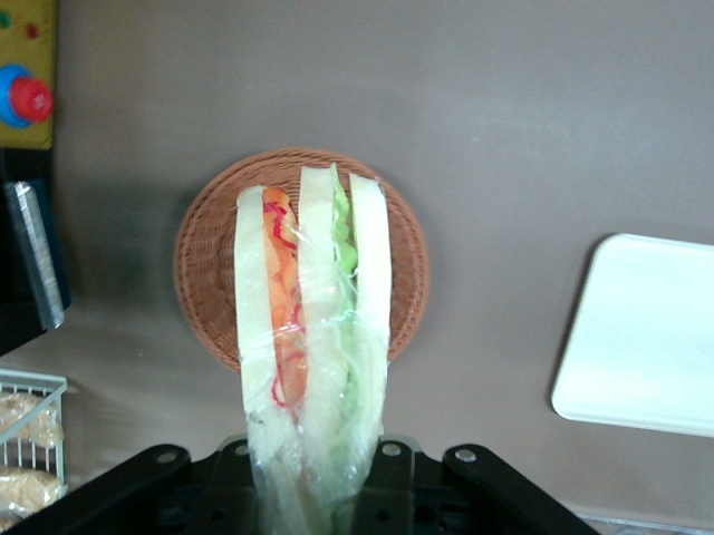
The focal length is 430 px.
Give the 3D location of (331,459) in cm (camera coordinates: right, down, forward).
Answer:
(-0.7, 4.5, 10.3)

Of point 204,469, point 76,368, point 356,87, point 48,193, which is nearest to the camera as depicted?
point 204,469

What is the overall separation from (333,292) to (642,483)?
753 millimetres

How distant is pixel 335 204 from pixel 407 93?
0.42m

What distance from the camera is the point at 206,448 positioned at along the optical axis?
0.63m

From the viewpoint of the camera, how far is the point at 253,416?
10.8 centimetres

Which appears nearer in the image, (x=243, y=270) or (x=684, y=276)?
(x=243, y=270)

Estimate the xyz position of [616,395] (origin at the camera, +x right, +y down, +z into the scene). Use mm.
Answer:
(358, 170, 601)

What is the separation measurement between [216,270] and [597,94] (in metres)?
0.50

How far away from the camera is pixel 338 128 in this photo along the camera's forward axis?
503mm

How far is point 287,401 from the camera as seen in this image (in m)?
0.11

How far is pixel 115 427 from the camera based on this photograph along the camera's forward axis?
620 millimetres

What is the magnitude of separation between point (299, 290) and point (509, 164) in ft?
1.53

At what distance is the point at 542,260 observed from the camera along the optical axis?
549 mm

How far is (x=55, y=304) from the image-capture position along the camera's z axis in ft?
1.49

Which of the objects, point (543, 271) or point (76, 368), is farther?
point (76, 368)

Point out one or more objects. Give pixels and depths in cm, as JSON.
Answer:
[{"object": "sandwich", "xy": [314, 334], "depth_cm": 11.1}, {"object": "basket", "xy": [200, 278], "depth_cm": 51.9}]

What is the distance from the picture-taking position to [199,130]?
0.50m
